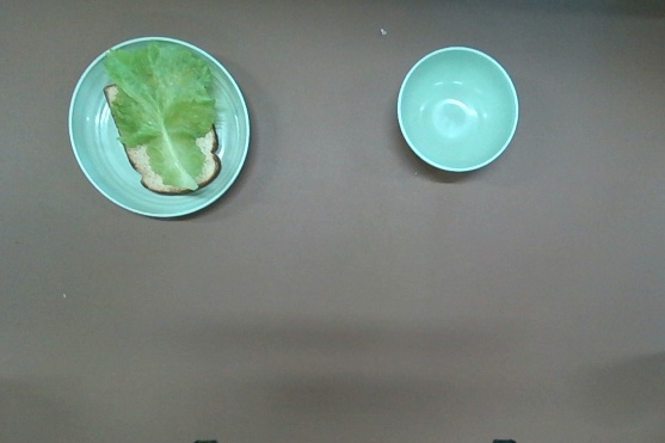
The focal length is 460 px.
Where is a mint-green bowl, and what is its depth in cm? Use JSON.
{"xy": [457, 110], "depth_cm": 54.4}
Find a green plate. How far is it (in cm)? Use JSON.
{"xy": [85, 162], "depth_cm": 52.0}
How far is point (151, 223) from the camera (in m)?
0.55
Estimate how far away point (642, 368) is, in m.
0.60
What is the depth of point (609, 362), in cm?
59.7
